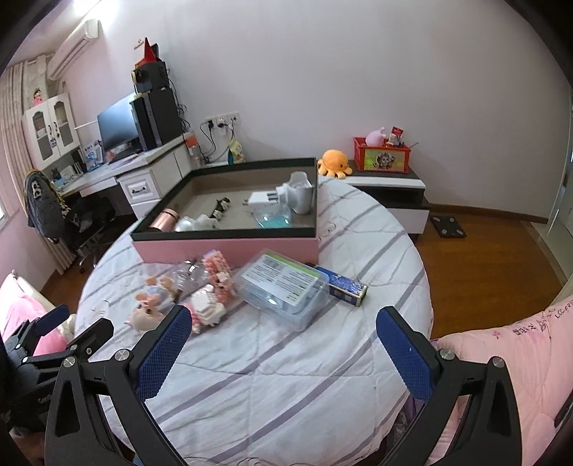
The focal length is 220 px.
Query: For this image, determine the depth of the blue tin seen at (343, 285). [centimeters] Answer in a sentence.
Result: The estimated depth of the blue tin seen at (343, 285) from the camera is 22.6 cm.
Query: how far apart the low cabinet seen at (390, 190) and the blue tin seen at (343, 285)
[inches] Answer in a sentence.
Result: The low cabinet seen at (390, 190) and the blue tin seen at (343, 285) are 43.1 in apart.
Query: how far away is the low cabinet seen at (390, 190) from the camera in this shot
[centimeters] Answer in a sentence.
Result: Relative to the camera, the low cabinet seen at (390, 190) sits at a depth of 111.1 cm.
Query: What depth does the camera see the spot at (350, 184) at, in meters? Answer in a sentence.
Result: In camera coordinates, the spot at (350, 184) has a depth of 1.097 m.
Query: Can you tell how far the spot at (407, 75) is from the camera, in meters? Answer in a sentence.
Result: From the viewpoint of this photo, the spot at (407, 75) is 0.904 m away.
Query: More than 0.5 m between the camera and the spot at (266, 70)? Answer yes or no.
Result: yes
